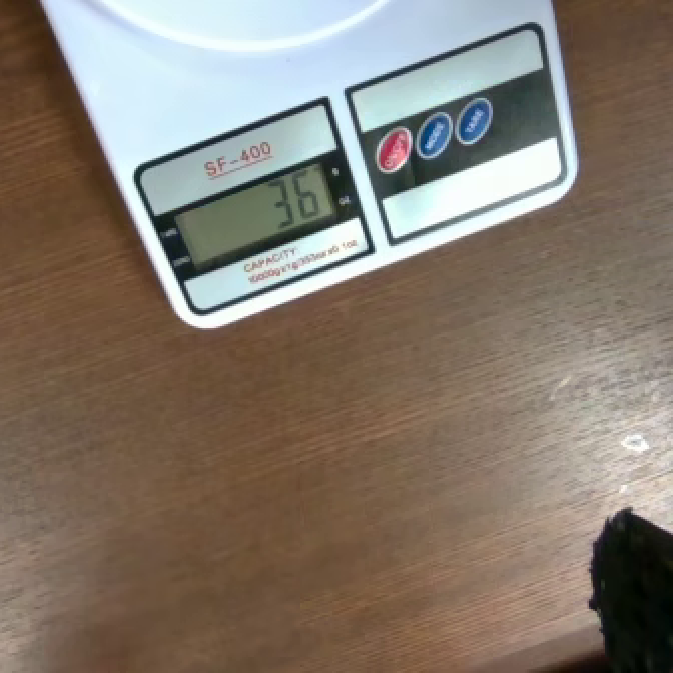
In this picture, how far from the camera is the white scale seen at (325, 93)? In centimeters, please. 21.0 centimeters.
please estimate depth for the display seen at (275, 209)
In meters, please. 0.221 meters.
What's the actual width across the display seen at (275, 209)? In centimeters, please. 1.8 centimeters.
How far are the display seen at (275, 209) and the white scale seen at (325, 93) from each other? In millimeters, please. 41 millimeters.
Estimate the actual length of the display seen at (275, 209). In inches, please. 2.0 inches.
